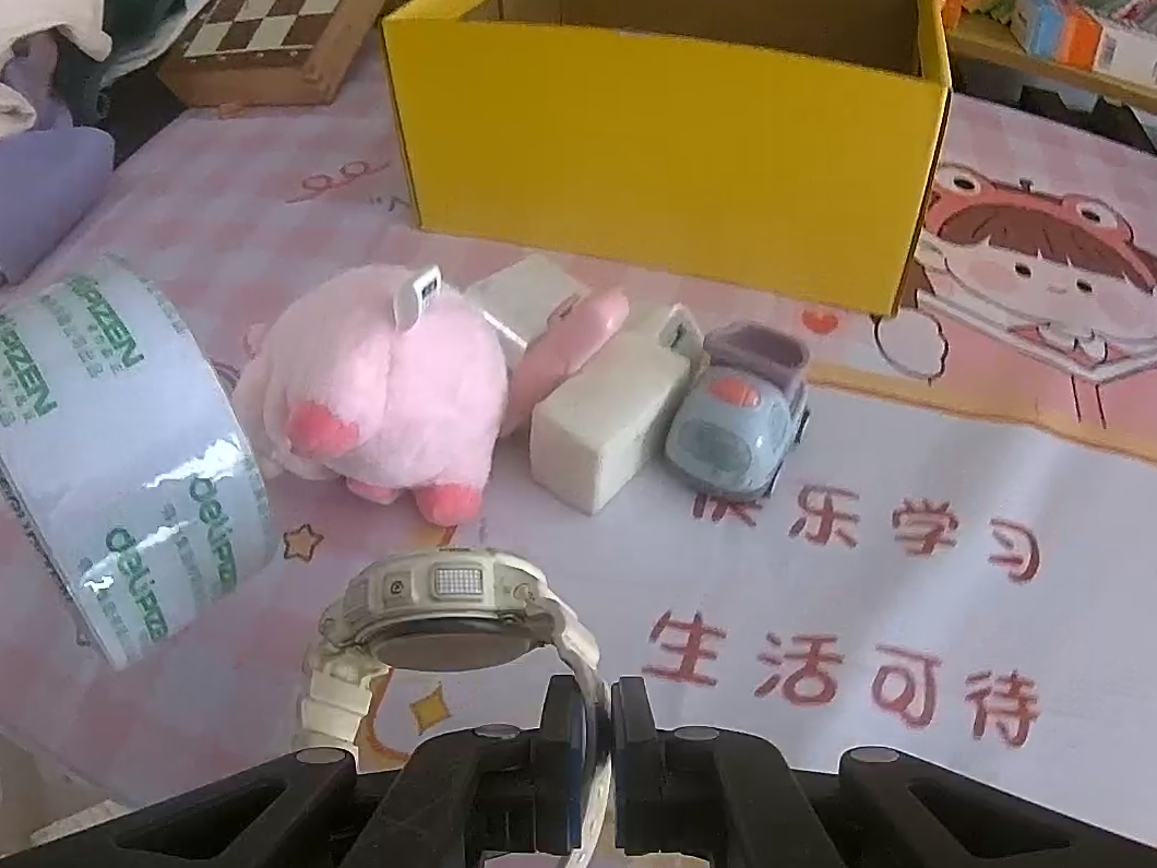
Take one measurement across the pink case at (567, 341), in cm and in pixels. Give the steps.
Actual size ≈ 5.4 cm
Opposite edges: (507, 402), (620, 289)
Apparent size = √((620 − 507)² + (402 − 289)²) = 160 px
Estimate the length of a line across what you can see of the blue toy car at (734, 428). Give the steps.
Actual size ≈ 6.6 cm
Opposite edges: (707, 496), (776, 328)
Apparent size = √((776 − 707)² + (496 − 328)²) = 182 px
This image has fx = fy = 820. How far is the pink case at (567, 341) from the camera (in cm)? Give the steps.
Depth = focal length × actual size / apparent size = 820 × 5.4 / 160 = 27.7 cm
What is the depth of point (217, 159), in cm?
46.5
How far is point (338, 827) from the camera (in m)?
0.079
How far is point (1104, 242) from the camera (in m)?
0.391
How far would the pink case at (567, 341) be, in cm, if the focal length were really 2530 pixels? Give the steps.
Depth = focal length × actual size / apparent size = 2530 × 5.4 / 160 = 85.4 cm
